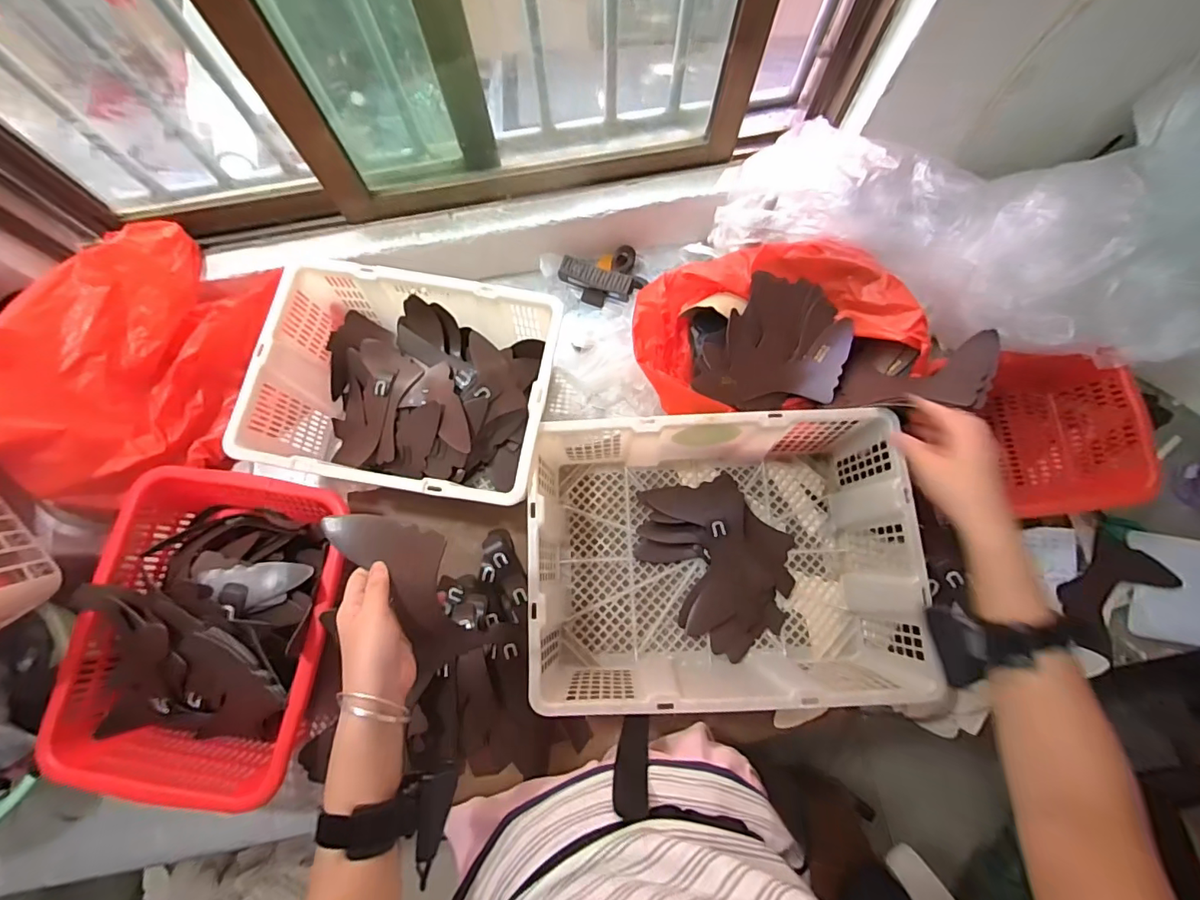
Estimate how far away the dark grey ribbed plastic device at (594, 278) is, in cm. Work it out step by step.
Endpoints: (560, 262), (641, 286)
True size ~ 14.2 cm
Size in the image = sqrt((641 - 560)**2 + (286 - 262)**2) = 84 px
Focal length ~ 510 px
Depth = focal length * true size / size in the image = 510 * 14.2 / 84 = 86.2 cm
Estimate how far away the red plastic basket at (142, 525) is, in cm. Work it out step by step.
Endpoints: (239, 472), (150, 806)
True size ~ 46.0 cm
Size in the image = sqrt((239 - 150)**2 + (806 - 472)**2) = 346 px
Depth = focal length * true size / size in the image = 510 * 46.0 / 346 = 67.8 cm
